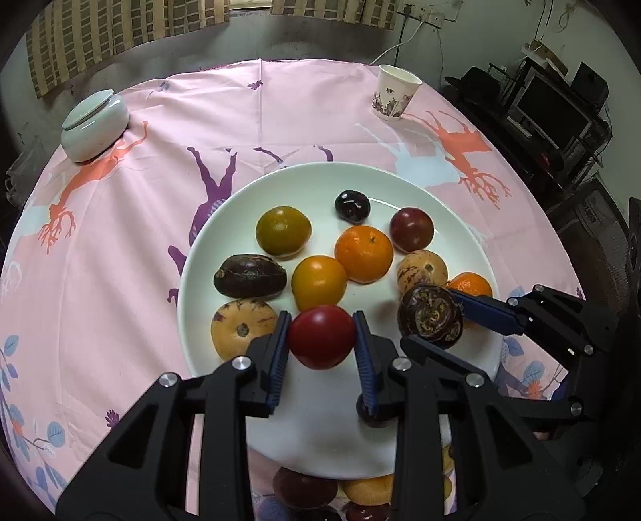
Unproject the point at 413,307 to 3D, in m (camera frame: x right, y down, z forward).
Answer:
(0.053, 0.030, 0.131)

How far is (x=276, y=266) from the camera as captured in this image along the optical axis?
16.3 centimetres

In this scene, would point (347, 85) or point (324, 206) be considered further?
point (347, 85)

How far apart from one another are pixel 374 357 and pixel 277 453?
0.09m

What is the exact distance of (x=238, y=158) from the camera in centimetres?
25.8

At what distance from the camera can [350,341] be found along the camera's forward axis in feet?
0.35

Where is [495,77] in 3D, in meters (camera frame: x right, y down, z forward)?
(0.953, -0.964, 0.812)

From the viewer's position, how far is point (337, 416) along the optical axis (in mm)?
143

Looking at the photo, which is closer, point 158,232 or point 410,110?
point 158,232

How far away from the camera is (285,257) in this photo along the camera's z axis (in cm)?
18.7

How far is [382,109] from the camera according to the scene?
339 millimetres

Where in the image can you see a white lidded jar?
(93, 125)

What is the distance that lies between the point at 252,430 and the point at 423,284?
136 millimetres

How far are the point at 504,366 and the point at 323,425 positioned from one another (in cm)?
18.6

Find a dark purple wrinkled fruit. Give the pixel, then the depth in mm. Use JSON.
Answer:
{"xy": [430, 315], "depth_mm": 127}

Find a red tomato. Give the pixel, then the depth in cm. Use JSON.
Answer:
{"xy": [322, 337], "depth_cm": 10.1}

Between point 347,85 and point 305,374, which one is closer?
point 305,374

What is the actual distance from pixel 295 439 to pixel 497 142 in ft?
3.75

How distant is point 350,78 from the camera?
1.374 feet

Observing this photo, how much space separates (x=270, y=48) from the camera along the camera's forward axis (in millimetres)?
715

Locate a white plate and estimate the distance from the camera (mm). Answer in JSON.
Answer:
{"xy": [320, 180], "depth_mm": 222}

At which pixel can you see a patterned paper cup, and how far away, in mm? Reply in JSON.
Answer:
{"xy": [393, 97], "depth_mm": 311}
